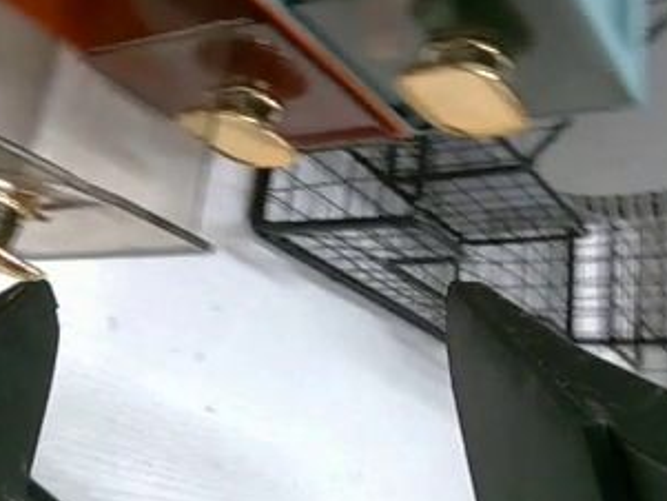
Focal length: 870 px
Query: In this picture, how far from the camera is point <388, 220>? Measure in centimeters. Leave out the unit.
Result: 30.1
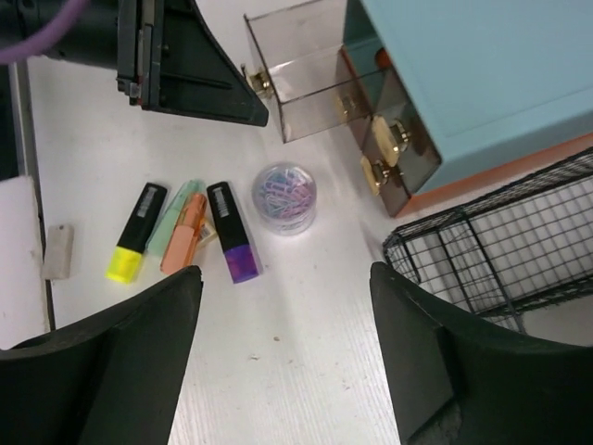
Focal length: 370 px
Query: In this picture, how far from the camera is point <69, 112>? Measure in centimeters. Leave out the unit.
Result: 41.6
